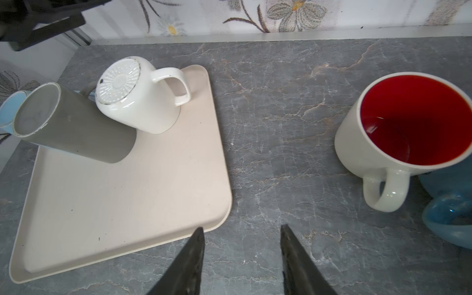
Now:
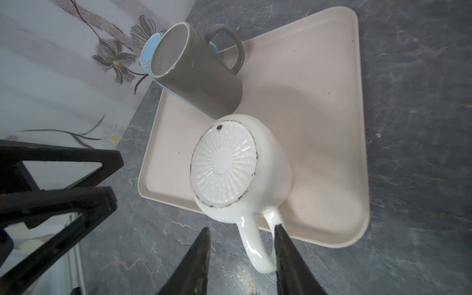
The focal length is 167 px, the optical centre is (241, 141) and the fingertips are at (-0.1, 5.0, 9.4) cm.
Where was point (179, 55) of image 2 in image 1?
[51, 113]
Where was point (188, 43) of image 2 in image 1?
[60, 102]
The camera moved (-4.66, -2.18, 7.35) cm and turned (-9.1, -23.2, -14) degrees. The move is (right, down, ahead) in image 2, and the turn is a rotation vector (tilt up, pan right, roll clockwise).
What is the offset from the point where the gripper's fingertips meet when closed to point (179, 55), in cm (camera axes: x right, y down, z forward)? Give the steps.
Same point in image 1: (51, 113)
Lens distortion: small, but non-square pixels can throw off triangulation
Depth by eye: about 18.7 cm
Right of the camera: about -6.9 cm
Down from the camera: about -9.1 cm
Offset = (right, down, depth) - fingertips = (-6.9, -9.1, 18.7) - (-0.1, 5.0, 9.4) = (-6.8, -14.1, 9.3) cm
Is that point where the fingertips would close? no
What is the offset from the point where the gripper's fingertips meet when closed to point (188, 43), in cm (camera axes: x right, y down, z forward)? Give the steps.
Same point in image 1: (60, 102)
Lens distortion: small, but non-square pixels can throw off triangulation
Depth by eye: about 18.6 cm
Right of the camera: about -5.9 cm
Down from the camera: about -10.2 cm
Offset = (right, down, depth) - fingertips = (-5.9, -10.2, 18.6) - (-0.1, 5.0, 9.4) = (-5.8, -15.2, 9.2) cm
Is that point where the fingertips would close? no
